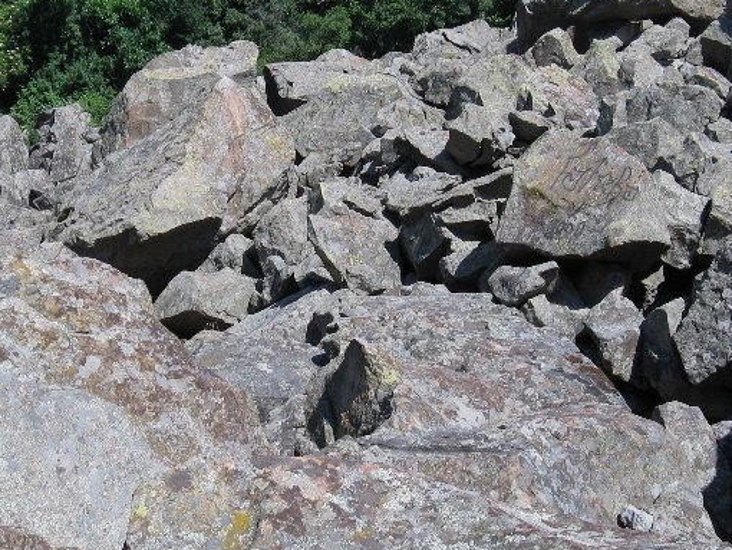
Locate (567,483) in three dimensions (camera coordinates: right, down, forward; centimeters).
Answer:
(80, 83, 459)

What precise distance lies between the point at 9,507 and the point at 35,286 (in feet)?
4.73

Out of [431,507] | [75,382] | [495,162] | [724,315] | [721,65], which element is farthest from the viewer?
[721,65]

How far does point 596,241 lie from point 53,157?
12033mm

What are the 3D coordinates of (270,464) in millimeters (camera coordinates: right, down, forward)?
(-307, 608, 3687)

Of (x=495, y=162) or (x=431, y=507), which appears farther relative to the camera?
(x=495, y=162)

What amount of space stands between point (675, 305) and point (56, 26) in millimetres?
25090

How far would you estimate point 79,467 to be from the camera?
4.21 meters

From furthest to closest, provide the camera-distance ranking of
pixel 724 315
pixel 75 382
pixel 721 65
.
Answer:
pixel 721 65 → pixel 724 315 → pixel 75 382

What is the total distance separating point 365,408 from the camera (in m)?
4.90

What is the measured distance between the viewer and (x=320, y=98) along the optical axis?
458 inches

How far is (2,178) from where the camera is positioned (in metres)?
17.9

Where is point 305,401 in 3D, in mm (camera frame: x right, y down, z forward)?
(-297, 614, 5592)

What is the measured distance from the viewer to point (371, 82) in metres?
11.7

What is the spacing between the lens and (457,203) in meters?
8.24

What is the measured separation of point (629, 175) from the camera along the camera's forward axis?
719cm

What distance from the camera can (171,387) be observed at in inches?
199

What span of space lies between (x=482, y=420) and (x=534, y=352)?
4.39ft

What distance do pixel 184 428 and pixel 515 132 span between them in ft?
17.0

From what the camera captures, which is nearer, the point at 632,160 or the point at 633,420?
the point at 633,420

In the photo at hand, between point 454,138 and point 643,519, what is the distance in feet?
16.3

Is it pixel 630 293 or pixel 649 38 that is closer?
pixel 630 293

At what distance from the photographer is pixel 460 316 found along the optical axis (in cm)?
689
